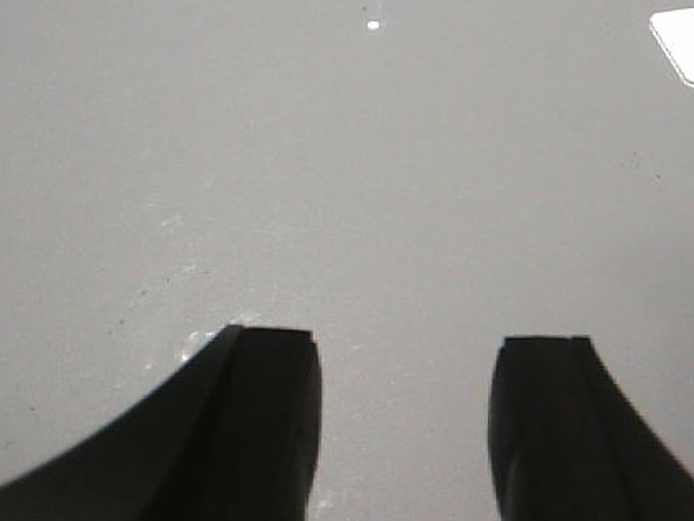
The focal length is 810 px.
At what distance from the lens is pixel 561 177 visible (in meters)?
0.44

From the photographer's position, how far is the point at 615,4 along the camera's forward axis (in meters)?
0.54

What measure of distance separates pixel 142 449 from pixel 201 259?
0.34m

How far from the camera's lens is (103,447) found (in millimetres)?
87

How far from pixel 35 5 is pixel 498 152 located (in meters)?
0.34

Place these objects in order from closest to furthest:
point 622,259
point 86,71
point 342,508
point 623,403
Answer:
point 623,403 < point 342,508 < point 622,259 < point 86,71

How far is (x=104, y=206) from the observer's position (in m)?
0.45

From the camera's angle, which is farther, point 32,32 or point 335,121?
point 32,32

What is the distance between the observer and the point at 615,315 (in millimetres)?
383

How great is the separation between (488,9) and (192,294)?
28.8 cm

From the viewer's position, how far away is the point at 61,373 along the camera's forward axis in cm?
38.8

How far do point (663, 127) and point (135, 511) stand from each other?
17.54 inches

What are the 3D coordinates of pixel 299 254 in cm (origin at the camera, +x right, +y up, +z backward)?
(-2.4, 0.3, -42.1)

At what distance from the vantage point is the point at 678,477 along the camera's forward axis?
85 millimetres

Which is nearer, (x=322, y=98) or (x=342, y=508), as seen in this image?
(x=342, y=508)

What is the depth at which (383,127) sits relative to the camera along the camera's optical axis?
1.559ft

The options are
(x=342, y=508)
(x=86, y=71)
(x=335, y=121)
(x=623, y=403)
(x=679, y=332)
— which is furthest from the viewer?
(x=86, y=71)

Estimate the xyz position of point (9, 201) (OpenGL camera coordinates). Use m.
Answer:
(-0.183, 0.033, -0.458)

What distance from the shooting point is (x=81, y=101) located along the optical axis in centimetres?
50.6

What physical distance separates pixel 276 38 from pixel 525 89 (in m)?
0.17

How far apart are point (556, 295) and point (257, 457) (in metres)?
0.32

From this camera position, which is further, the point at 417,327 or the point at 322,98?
the point at 322,98

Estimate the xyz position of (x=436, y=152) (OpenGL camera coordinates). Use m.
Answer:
(0.051, 0.062, -0.459)
